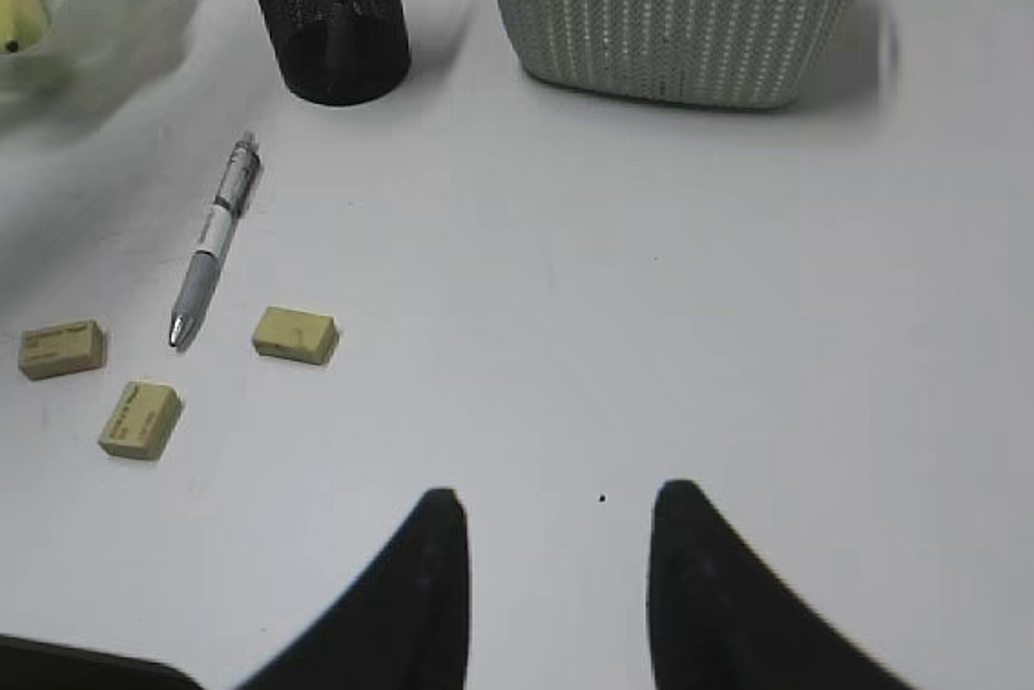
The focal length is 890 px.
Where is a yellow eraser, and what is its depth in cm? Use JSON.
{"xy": [139, 426], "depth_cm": 37.6}
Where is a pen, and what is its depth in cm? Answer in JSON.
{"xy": [205, 271], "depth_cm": 43.2}
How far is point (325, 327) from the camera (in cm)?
40.7
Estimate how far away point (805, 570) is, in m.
0.347
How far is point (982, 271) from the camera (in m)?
0.435
